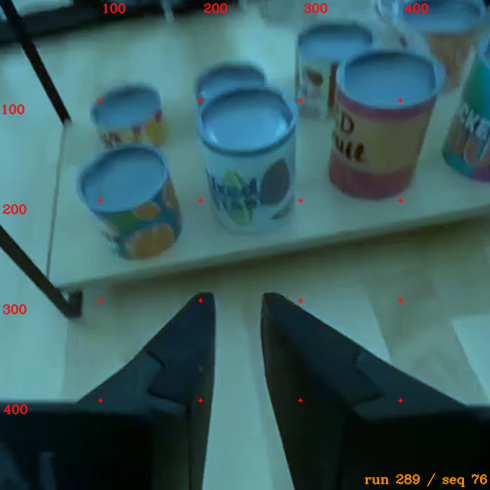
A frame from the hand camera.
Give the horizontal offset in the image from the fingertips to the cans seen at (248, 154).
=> 19mm right
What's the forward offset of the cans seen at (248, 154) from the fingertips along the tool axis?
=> 169mm
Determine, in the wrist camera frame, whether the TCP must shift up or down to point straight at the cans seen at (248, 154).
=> up
